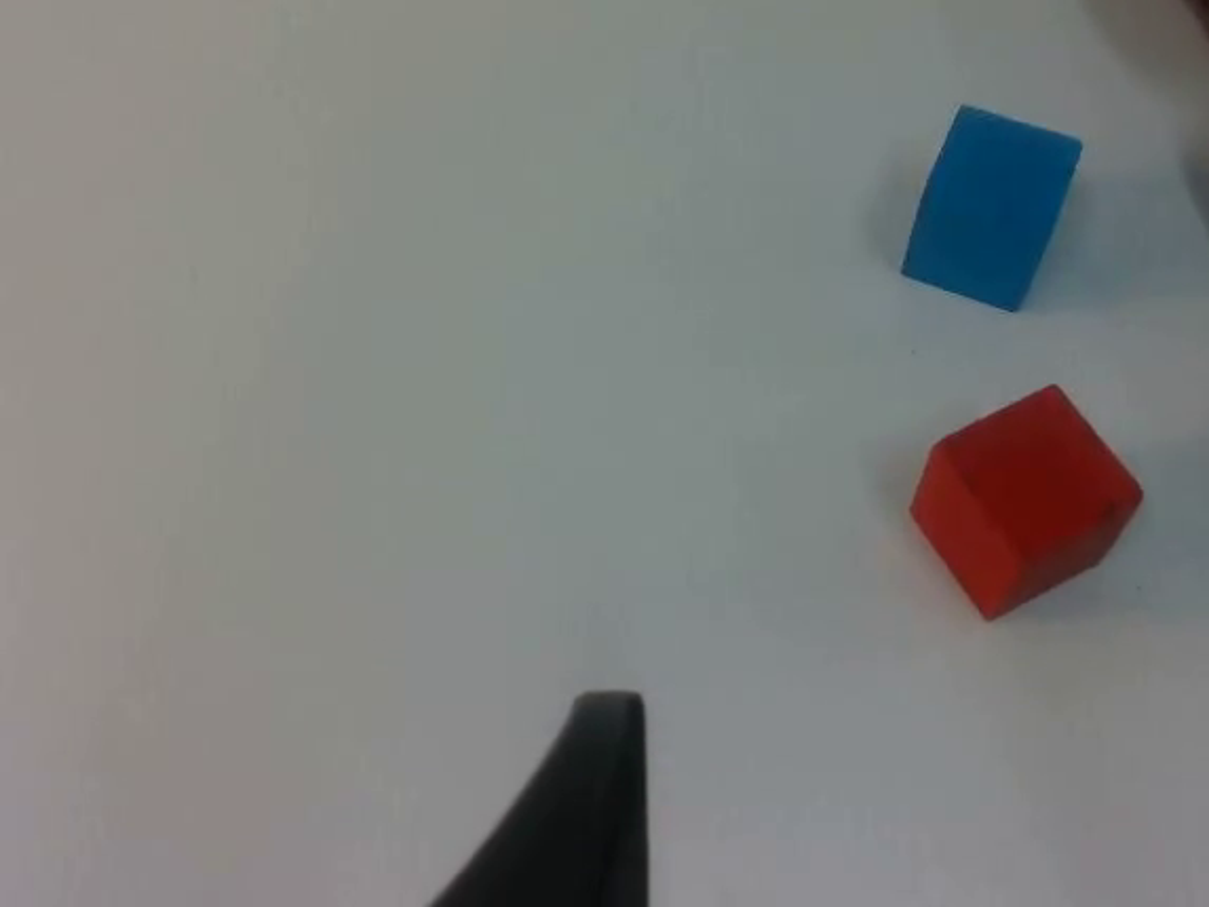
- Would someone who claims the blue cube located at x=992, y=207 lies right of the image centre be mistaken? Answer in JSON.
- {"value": "no"}
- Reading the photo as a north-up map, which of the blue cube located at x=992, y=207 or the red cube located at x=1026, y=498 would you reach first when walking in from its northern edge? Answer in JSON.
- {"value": "the blue cube"}
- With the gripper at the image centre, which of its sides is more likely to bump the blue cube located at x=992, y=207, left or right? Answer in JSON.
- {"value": "right"}
